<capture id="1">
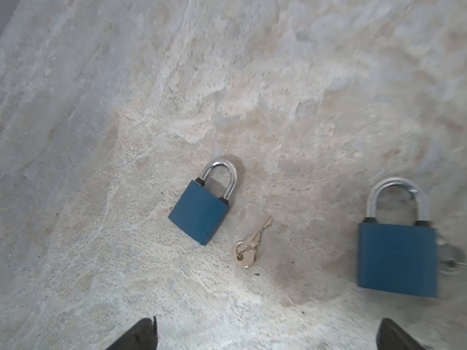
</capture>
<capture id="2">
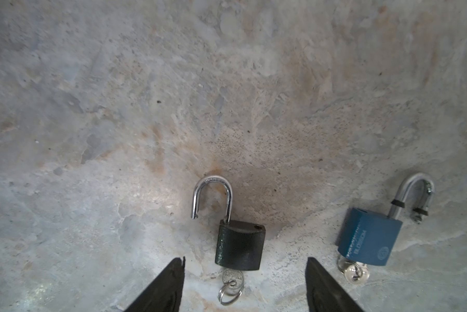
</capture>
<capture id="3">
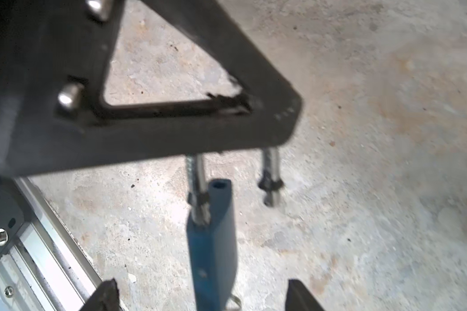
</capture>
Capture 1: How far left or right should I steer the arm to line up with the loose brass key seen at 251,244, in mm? 6 mm left, more or less.
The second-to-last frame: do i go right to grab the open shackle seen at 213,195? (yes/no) no
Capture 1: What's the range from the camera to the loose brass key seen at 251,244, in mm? The loose brass key seen at 251,244 sits about 175 mm away.
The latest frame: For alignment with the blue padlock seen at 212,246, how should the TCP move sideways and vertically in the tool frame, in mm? You'd go 8 mm right and 6 mm up.
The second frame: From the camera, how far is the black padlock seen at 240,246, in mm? That's 117 mm.
